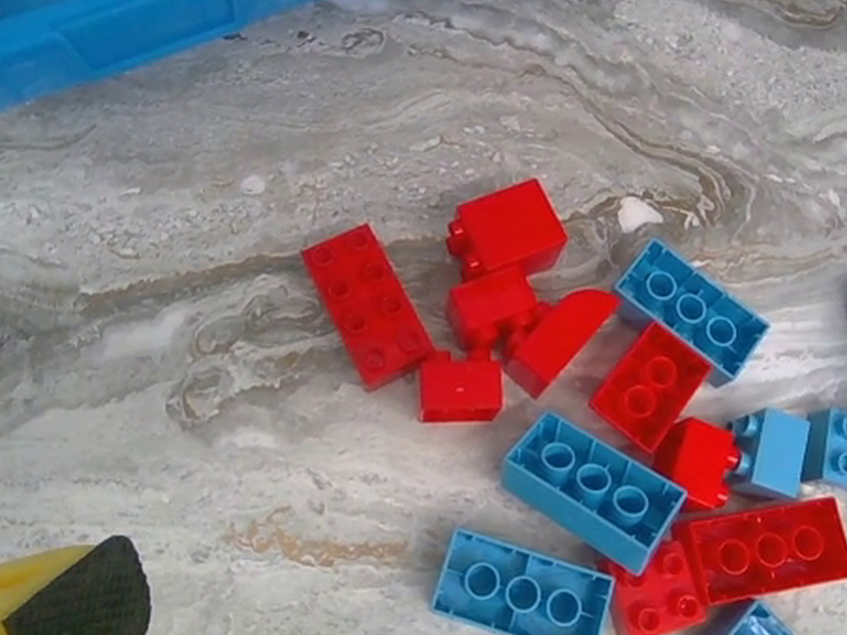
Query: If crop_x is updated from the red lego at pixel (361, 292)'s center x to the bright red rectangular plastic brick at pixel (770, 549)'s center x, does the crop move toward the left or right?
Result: right
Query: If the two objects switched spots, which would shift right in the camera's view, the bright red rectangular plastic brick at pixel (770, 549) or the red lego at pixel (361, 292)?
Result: the red lego
